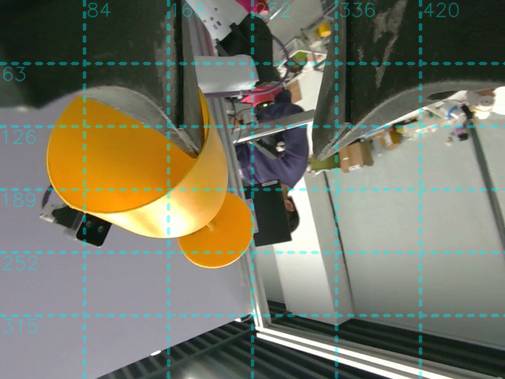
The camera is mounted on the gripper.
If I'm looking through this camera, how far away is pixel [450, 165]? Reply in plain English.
The distance from the camera to pixel [450, 165] is 2.39 m.

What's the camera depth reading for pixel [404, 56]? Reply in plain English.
Pixel [404, 56] appears at a camera distance of 0.06 m.

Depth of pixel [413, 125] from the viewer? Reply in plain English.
As far as I can tell, pixel [413, 125] is 2.53 m from the camera.

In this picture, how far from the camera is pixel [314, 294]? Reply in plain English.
As far as I can tell, pixel [314, 294] is 3.33 m from the camera.

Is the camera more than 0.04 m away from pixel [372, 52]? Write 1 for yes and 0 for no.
1

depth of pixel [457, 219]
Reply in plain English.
Pixel [457, 219] lies at roughly 2.39 m from the camera.

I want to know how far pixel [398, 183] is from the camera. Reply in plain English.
The range from the camera to pixel [398, 183] is 2.74 m.

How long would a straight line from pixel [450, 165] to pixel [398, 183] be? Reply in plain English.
A straight line from pixel [450, 165] to pixel [398, 183] would be 0.45 m long.

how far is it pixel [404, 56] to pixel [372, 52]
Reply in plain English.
Pixel [372, 52] lies at a distance from pixel [404, 56] of about 0.02 m.

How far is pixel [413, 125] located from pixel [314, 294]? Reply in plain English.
The actual distance between pixel [413, 125] and pixel [314, 294] is close to 1.95 m.

